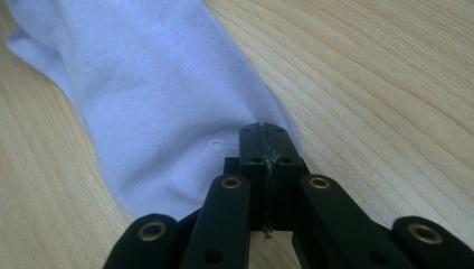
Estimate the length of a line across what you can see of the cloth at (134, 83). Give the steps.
Actual size ≈ 8.2 cm
Endpoints: (80, 122), (218, 24)
Size in pixels = √((218 - 80)² + (122 - 24)²) = 169 px
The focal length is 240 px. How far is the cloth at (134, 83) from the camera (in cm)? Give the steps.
Depth = focal length · actual size / size in pixels = 240 · 8.2 / 169 = 11.6 cm
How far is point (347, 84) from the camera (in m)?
0.125
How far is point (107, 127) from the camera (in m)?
0.103
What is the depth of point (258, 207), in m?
0.079
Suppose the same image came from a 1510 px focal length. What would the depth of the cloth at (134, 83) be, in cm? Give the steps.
Depth = focal length · actual size / size in pixels = 1510 · 8.2 / 169 = 73.3 cm
